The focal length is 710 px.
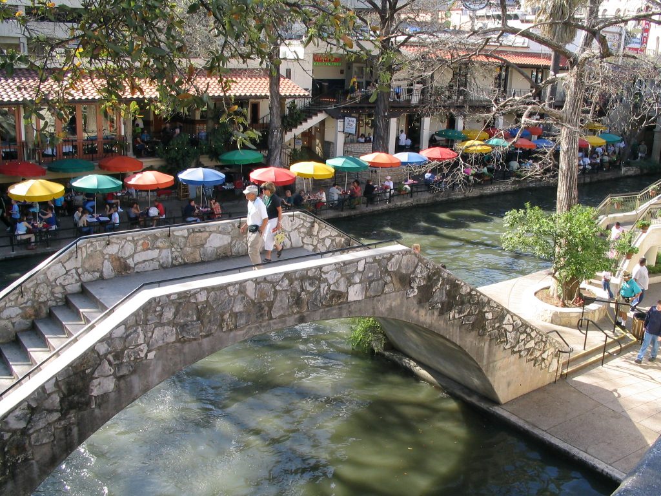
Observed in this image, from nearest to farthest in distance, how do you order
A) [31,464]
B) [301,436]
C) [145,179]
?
1. [31,464]
2. [301,436]
3. [145,179]

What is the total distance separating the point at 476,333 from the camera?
12.5 meters

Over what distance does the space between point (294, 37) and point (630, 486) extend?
119 feet

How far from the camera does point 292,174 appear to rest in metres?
25.5

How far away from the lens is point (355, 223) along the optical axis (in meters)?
27.9

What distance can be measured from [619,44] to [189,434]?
43.3 m

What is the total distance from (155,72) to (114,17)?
96 centimetres

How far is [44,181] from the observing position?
21.2 m

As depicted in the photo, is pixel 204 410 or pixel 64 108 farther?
pixel 204 410

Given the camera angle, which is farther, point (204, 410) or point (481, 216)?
point (481, 216)

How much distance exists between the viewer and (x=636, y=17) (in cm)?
1677

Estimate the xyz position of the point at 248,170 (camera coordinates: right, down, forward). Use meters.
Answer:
(-3.61, -3.38, 31.08)

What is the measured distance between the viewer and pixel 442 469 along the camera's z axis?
12.0m

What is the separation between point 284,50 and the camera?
3469 cm

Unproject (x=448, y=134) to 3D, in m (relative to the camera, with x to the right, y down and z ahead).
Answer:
(6.46, -6.18, 38.66)

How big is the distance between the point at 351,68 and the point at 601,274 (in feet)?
79.4

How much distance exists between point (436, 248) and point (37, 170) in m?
13.8

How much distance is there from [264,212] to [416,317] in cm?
300

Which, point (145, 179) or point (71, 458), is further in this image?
point (145, 179)

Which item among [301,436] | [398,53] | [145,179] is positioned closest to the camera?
[301,436]

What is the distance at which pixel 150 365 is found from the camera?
8578 mm

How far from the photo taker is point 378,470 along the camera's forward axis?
1187 centimetres

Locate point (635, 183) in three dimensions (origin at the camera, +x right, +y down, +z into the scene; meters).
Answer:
(16.90, -3.59, 39.25)
